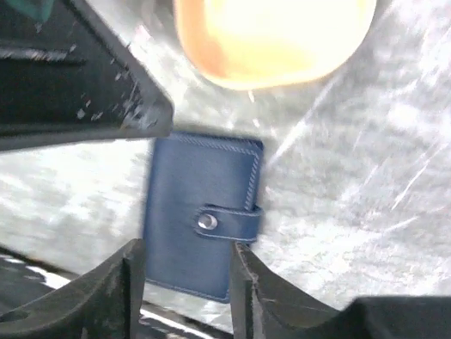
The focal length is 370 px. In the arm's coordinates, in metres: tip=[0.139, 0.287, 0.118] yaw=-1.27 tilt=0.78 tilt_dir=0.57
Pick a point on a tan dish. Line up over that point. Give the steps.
Tan dish: at (259, 43)
Going straight down, the gripper lands at: (231, 214)
Error right in the image: about 0.015 m
Error up in the image: about 0.108 m
Image right, in the arm's axes = (cos(yaw), sin(yaw)) = (cos(-1.27), sin(-1.27)) = (0.296, -0.955)
Image up, in the arm's axes = (-sin(yaw), cos(yaw)) = (0.955, 0.296)
Move = error right * image right + error up * image up = 0.015 * (0.296, -0.955) + 0.108 * (0.955, 0.296) = (0.108, 0.018) m
Goal = tip + move = (0.139, 0.287) + (0.108, 0.018) = (0.247, 0.305) m
Distance to move = sqrt(0.108^2 + 0.018^2) = 0.109 m
Already lined up (within 0.02 m)? 0.109 >= 0.02, so no
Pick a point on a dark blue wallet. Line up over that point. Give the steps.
Dark blue wallet: at (203, 211)
Going straight down, the gripper lands at: (231, 214)
Error right in the image: about -0.021 m
Error up in the image: about 0.001 m
Image right, in the arm's axes = (cos(yaw), sin(yaw)) = (cos(-1.27), sin(-1.27)) = (0.296, -0.955)
Image up, in the arm's axes = (-sin(yaw), cos(yaw)) = (0.955, 0.296)
Move = error right * image right + error up * image up = -0.021 * (0.296, -0.955) + 0.001 * (0.955, 0.296) = (-0.005, 0.020) m
Goal = tip + move = (0.139, 0.287) + (-0.005, 0.020) = (0.134, 0.307) m
Distance to move = sqrt((-0.005)^2 + 0.020^2) = 0.021 m
Already lined up (within 0.02 m)? 0.021 >= 0.02, so no
